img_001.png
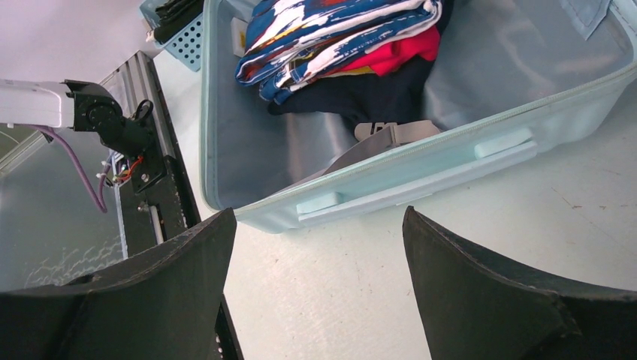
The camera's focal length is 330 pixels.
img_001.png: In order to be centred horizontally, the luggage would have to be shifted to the left.
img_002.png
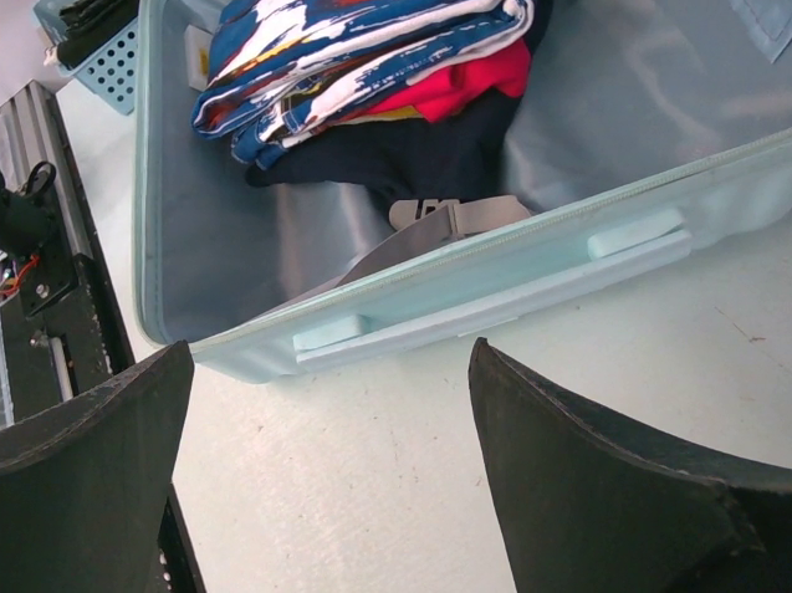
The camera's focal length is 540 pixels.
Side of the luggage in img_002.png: right.
